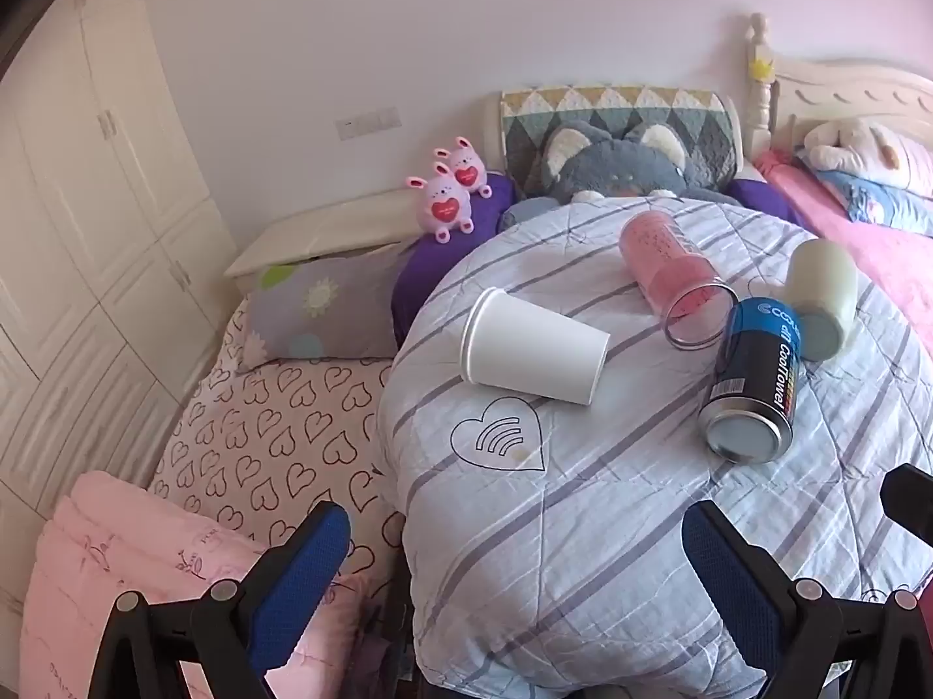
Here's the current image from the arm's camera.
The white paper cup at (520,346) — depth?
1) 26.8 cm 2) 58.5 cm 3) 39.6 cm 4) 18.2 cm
1)
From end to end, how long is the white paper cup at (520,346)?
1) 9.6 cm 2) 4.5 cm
1)
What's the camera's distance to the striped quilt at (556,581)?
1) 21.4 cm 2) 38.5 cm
1)
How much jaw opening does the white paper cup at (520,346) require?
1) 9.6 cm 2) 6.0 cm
2)
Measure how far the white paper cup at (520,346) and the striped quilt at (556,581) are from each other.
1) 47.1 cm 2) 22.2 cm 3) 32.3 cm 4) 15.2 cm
4)
